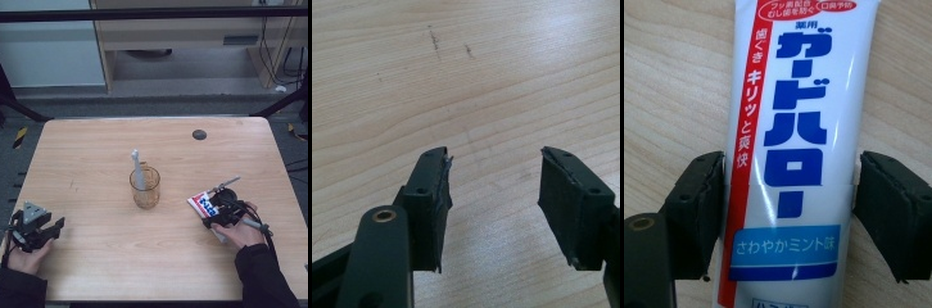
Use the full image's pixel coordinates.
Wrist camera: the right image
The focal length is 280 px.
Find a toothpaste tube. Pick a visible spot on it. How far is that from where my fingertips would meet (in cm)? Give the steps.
Where the fingertips would meet: at (790, 175), depth ≈ 11.2 cm
Toothpaste tube: at (792, 148), depth ≈ 9.3 cm
Forward = object depth - fingertip depth = 9.3 - 11.2 = -1.9 cm
Right of the fingertips ≈ -0.1 cm
Down from the fingertips ≈ -1.0 cm
Total distance = √(forward² + right² + down²) = √((-1.9)² + (-0.1)² + (-1.0)²) = 2.1 cm
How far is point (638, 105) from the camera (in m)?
0.123
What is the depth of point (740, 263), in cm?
7.6
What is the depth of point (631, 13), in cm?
12.9
